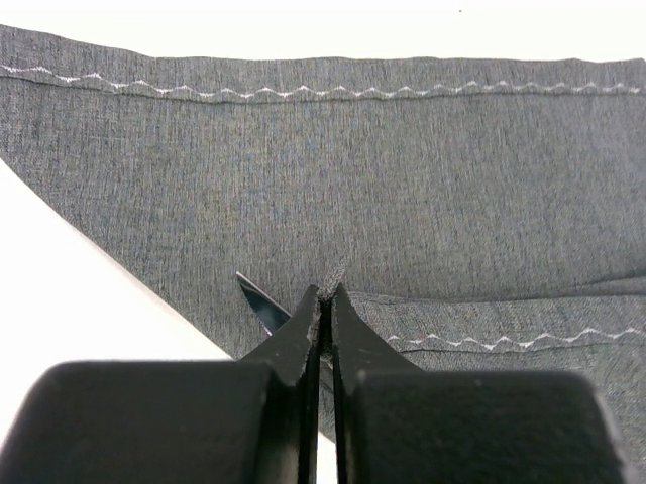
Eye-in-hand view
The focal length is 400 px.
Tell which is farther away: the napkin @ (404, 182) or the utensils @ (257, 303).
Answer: The napkin sits farther back.
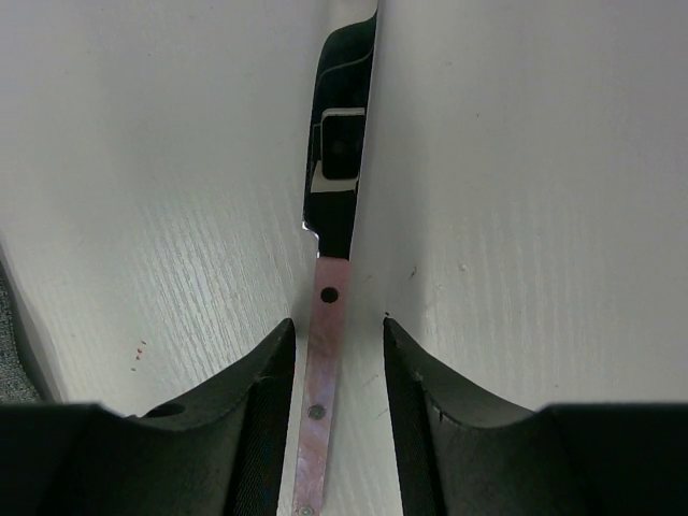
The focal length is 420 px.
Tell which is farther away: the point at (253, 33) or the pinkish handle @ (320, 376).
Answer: The pinkish handle @ (320, 376) sits farther back.
